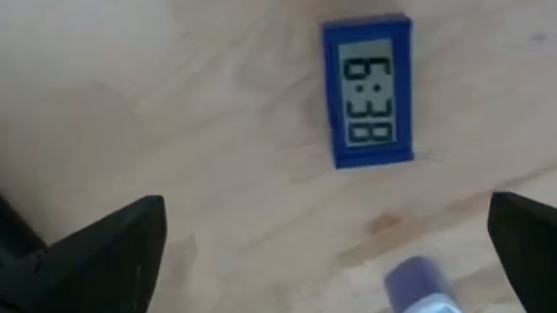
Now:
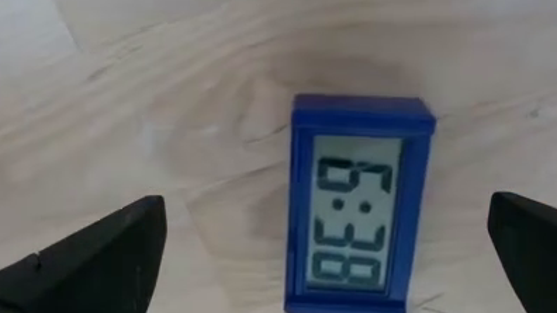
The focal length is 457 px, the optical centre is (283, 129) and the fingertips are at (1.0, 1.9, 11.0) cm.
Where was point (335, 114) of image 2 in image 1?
[348, 27]
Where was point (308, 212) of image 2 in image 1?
[341, 97]
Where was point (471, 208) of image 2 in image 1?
[446, 81]
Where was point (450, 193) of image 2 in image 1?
[431, 75]
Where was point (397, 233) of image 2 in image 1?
[398, 101]
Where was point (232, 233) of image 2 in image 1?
[289, 128]
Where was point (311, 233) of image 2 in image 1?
[345, 111]
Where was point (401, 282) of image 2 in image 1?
[406, 135]
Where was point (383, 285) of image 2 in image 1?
[395, 139]
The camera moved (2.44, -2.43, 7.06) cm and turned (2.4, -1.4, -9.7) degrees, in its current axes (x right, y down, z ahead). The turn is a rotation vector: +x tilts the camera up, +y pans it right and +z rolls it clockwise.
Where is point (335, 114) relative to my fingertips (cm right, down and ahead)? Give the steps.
In image 1: (348, 27)
Lens distortion: small
Without the rotation = (348, 27) rotated by (-2.4, 1.4, 9.7) degrees = (373, 60)
Shift in y = 60 - 114 = -54 px
Pixels from centre = 60 - 129 = -69 px
Depth = (focal length · move down - pixels from centre · move ahead) / shift = (457 · (-2.43) - (-69) · 7.06) / (-54) = (-1110.51 - (-487.14)) / (-54) = -623.37 / (-54) = 11.5 cm
Right of the camera = (x - centre x) · depth / focal length = (335 - 283) · 11.5 / 457 = 1.3 cm
Down from the camera = (y - centre y) · depth / focal length = (114 - 129) · 11.5 / 457 = -0.4 cm
From the fingertips = (right, down, depth) - fingertips = (1.3, -0.4, 11.5) - (1.0, 1.9, 11.0) = (0.3, -2.3, 0.5) cm
Would the fingertips close on that exact spot? no
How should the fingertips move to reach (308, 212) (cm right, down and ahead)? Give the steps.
In image 1: (341, 97)
Lens distortion: small
Without the rotation = (341, 97) rotated by (-2.4, 1.4, 9.7) degrees = (355, 127)
Shift in y = 127 - 212 = -85 px
Pixels from centre = 127 - 129 = -2 px
Depth = (focal length · move down - pixels from centre · move ahead) / shift = (457 · (-2.43) - (-2) · 7.06) / (-85) = (-1110.51 - (-14.12)) / (-85) = -1096.39 / (-85) = 12.9 cm
Right of the camera = (x - centre x) · depth / focal length = (308 - 283) · 12.9 / 457 = 0.7 cm
Down from the camera = (y - centre y) · depth / focal length = (212 - 129) · 12.9 / 457 = 2.3 cm
From the fingertips = (right, down, depth) - fingertips = (0.7, 2.3, 12.9) - (1.0, 1.9, 11.0) = (-0.3, 0.4, 1.9) cm
Would the fingertips close on that exact spot? no
